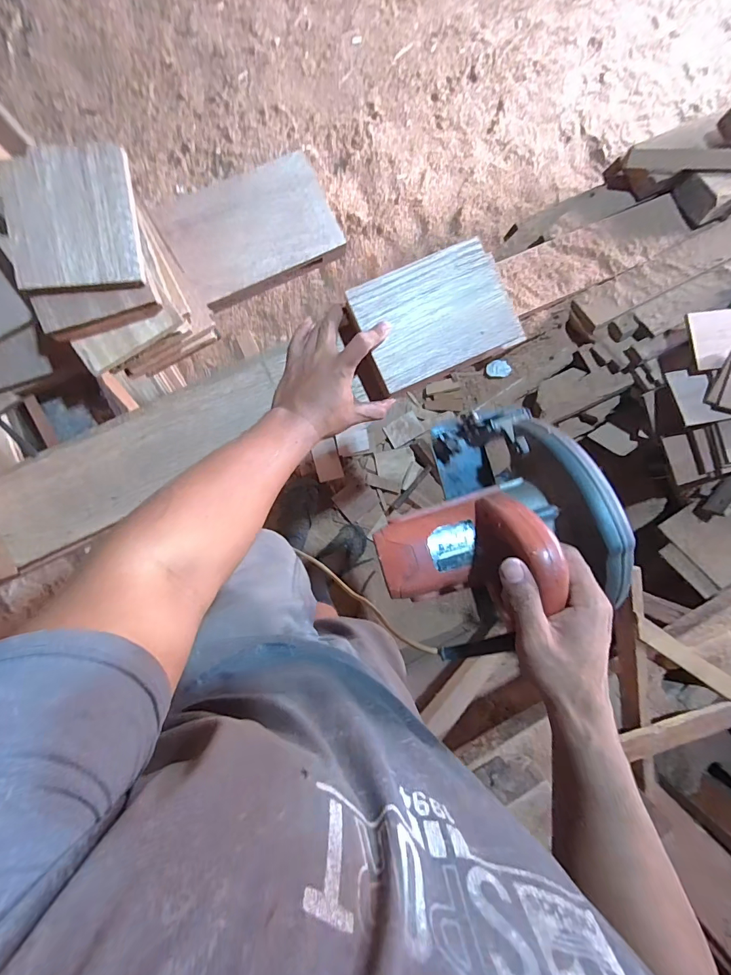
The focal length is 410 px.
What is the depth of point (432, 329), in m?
0.483
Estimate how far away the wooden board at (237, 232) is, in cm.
52.1
